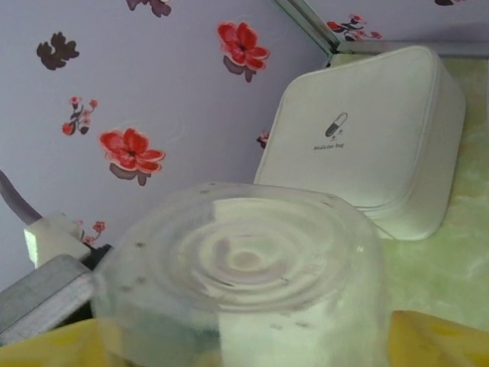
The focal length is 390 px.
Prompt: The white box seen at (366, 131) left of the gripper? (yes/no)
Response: no

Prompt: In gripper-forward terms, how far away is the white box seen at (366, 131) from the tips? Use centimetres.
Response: 39.1

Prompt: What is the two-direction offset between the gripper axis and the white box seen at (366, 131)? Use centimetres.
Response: right 14.6 / down 7.2

